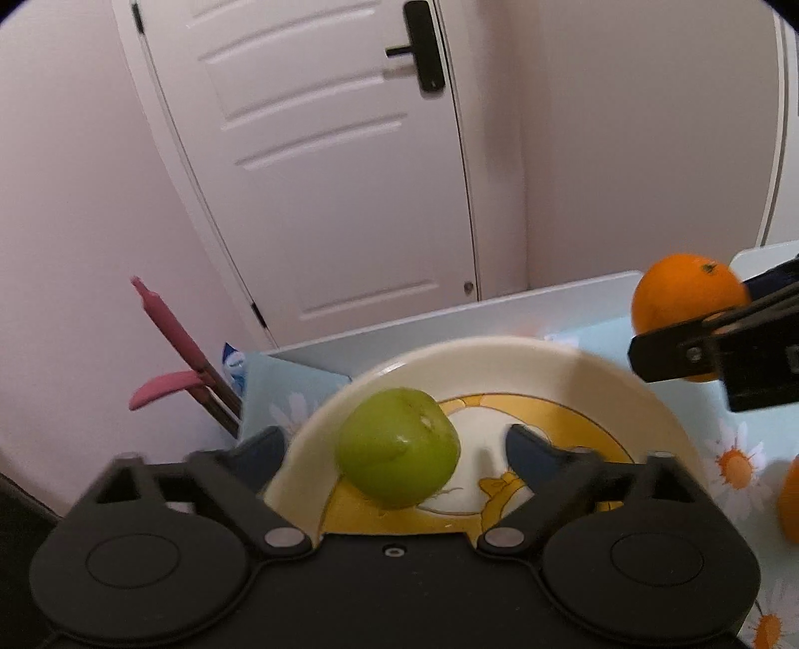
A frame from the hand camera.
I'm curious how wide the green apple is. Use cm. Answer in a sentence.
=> Width-wise, the green apple comes in at 5.0 centimeters.
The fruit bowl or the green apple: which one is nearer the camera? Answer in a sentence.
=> Measured from the camera, the closer of the fruit bowl and the green apple is the green apple.
